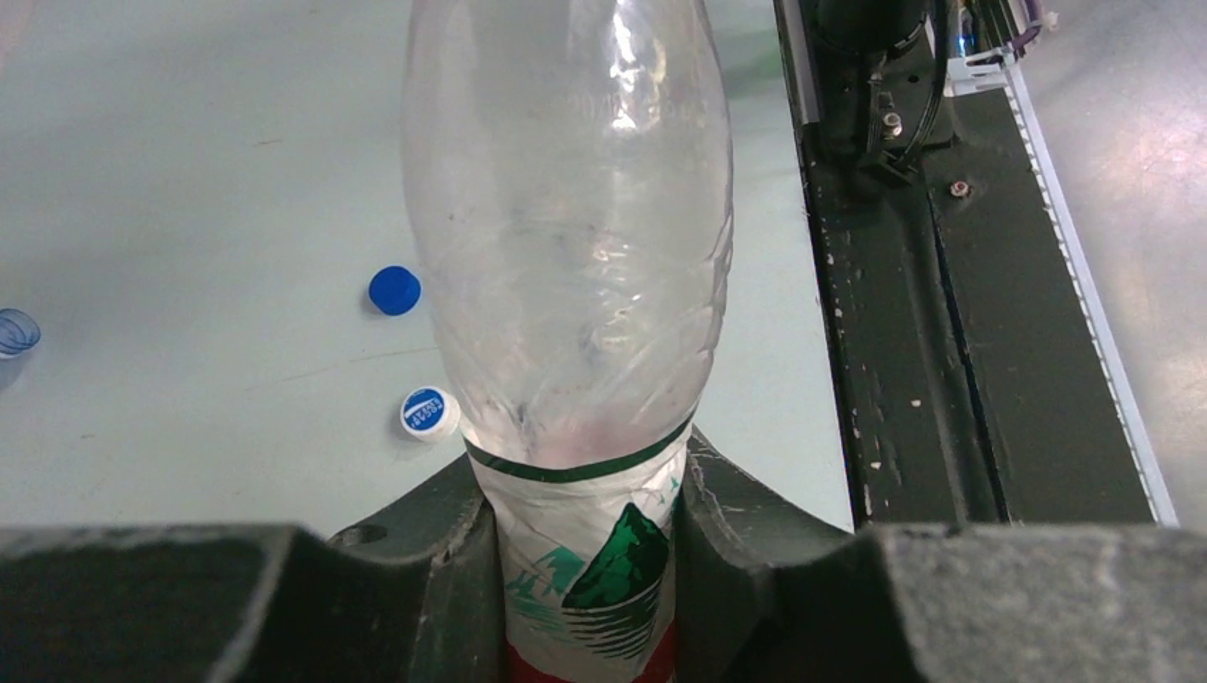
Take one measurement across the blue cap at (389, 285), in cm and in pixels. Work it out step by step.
Actual span ≈ 3.2 cm
Endpoints: (377, 273), (412, 308)
Apparent span = √((412 − 377)² + (308 − 273)²) = 49 px
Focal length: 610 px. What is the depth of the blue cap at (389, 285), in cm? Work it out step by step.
Depth = focal length × actual span ÷ apparent span = 610 × 3.2 ÷ 49 = 39.8 cm
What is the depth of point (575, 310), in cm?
7.9
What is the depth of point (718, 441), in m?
0.318
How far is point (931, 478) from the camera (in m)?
0.290
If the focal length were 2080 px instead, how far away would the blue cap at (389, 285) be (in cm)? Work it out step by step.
Depth = focal length × actual span ÷ apparent span = 2080 × 3.2 ÷ 49 = 135.8 cm
